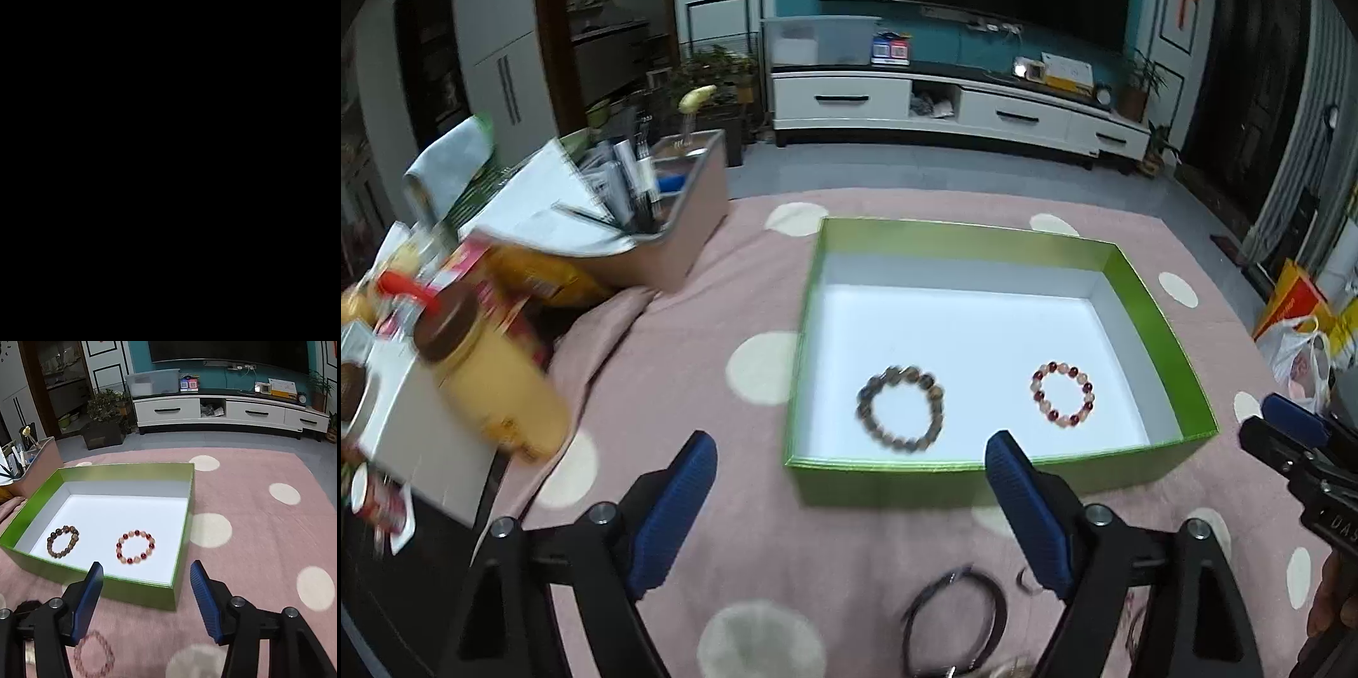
- Using depth, how far is the green cardboard box at x=138, y=596 from the pink dotted cloth at x=260, y=538?
- ~7.7 in.
- Quick one: depth of the green cardboard box at x=138, y=596?
- ~7.2 in.
- whats closer to the camera the spot at pixel x=260, y=444 or the pink dotted cloth at x=260, y=538
- The pink dotted cloth at x=260, y=538.
- is the spot at pixel x=269, y=528 closer than 7 in to the camera
Answer yes or no.
- No.
- I'd like to know how much farther the spot at pixel x=281, y=477 is than the spot at pixel x=295, y=548 from where the camera is.
- ~5.2 in.
- Which is the far one, the spot at pixel x=230, y=533 or the spot at pixel x=19, y=386?
- The spot at pixel x=19, y=386.
- Does the spot at pixel x=196, y=556 lie beyond 6 in of the camera? Answer yes or no.
- Yes.
